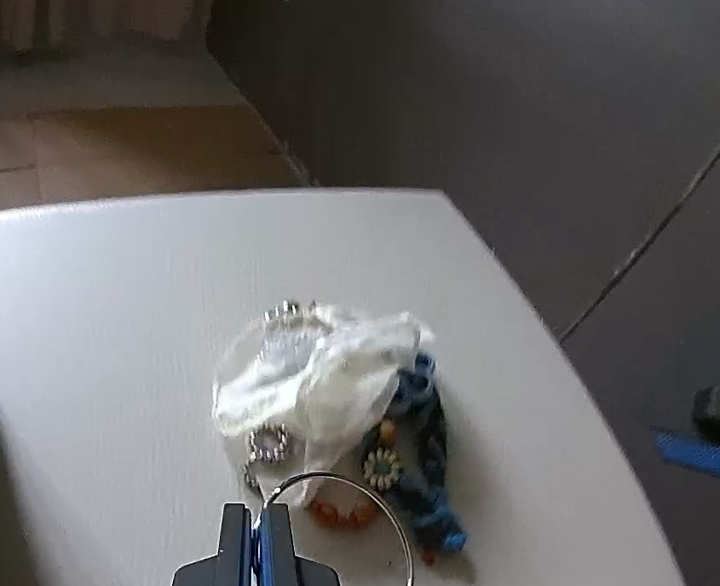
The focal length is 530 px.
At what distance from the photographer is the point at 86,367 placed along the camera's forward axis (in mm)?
172

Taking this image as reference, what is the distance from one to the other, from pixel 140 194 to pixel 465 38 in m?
0.643

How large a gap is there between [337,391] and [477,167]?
2.152 feet

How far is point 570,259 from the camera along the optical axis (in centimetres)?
65.0

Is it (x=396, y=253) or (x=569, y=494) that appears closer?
(x=569, y=494)

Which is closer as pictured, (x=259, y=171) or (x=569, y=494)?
(x=569, y=494)

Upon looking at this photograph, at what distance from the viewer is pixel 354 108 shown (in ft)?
3.213

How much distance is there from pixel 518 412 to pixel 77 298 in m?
0.206

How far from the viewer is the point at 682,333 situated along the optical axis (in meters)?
0.524

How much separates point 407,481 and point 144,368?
0.106 metres

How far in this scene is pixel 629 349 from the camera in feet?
1.916

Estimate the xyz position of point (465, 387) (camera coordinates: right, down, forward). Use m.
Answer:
(0.050, 0.042, 0.240)

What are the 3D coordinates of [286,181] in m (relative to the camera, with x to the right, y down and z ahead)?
(-0.151, -0.244, 1.117)

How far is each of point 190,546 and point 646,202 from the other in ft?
1.969

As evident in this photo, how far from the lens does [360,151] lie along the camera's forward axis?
984 millimetres

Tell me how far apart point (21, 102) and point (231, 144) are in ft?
1.742

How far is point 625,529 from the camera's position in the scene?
220 millimetres

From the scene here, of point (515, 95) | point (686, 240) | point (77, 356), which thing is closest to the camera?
point (77, 356)

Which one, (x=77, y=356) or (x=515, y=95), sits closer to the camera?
(x=77, y=356)

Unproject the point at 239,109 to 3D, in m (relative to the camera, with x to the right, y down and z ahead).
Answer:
(-0.293, -0.486, 1.289)

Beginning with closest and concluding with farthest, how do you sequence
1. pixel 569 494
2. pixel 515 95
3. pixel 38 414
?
pixel 38 414 < pixel 569 494 < pixel 515 95

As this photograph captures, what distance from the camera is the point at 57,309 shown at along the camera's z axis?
18.4 centimetres

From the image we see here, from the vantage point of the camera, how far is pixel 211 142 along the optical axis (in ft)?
3.709
